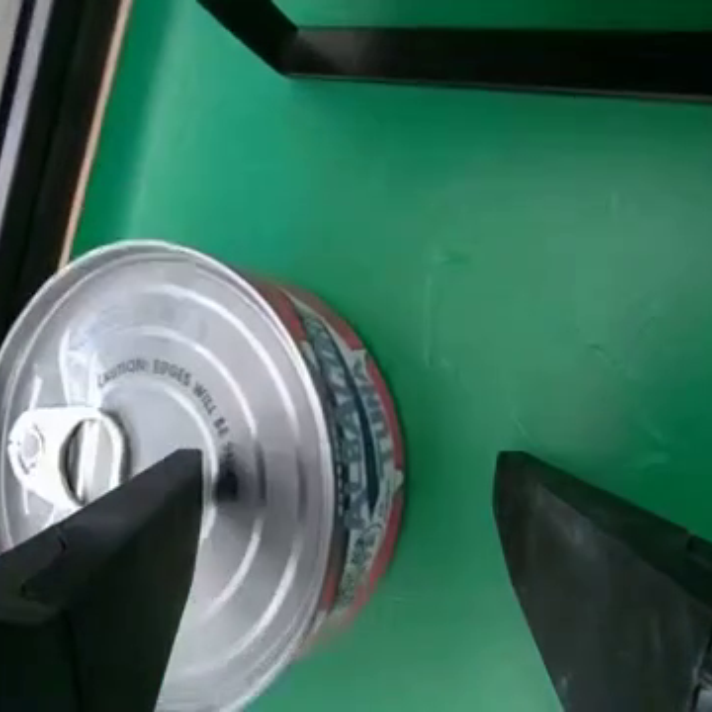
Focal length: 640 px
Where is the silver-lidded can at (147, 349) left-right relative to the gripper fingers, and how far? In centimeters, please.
3.7 cm to the left.
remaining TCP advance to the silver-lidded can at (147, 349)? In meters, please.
Approx. 0.014 m.
